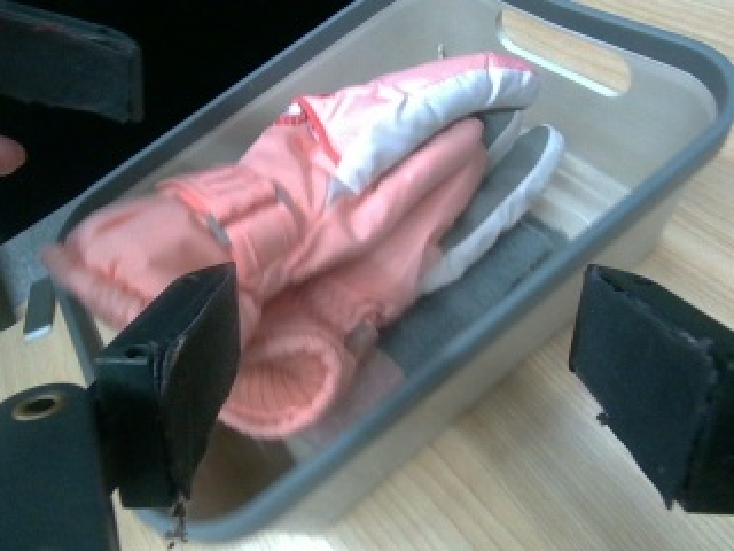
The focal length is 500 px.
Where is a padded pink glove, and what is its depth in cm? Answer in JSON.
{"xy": [285, 212], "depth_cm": 15.8}
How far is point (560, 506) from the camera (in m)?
0.20
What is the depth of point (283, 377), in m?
0.18
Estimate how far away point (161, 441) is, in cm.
6.3
